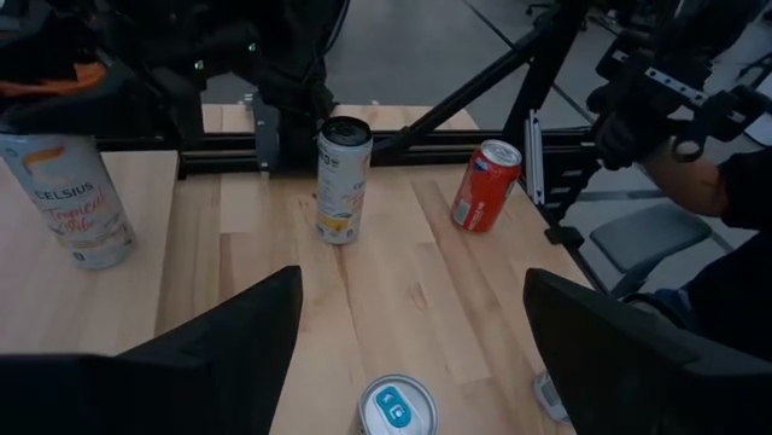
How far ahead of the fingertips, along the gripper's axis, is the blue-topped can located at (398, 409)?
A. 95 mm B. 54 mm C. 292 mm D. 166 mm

A.

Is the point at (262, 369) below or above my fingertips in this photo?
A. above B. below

B.

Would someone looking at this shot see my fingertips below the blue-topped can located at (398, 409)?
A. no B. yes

A.

